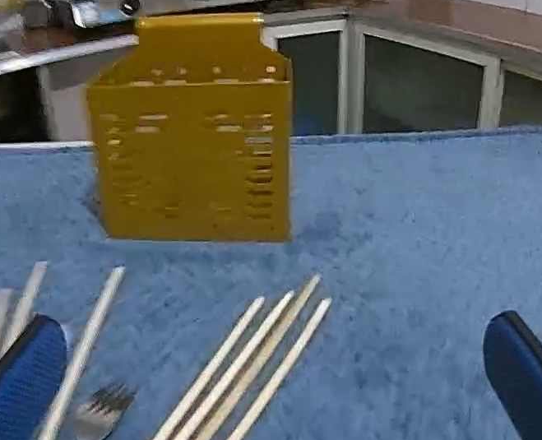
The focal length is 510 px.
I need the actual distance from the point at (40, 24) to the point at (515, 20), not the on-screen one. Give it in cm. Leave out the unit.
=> 146.3
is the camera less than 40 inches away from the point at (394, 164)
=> yes
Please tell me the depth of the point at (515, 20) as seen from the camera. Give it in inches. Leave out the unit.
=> 51.6
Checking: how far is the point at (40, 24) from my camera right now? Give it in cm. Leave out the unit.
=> 137.7
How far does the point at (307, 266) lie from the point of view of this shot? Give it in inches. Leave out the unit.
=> 14.9
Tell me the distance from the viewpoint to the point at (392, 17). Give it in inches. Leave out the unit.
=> 51.6
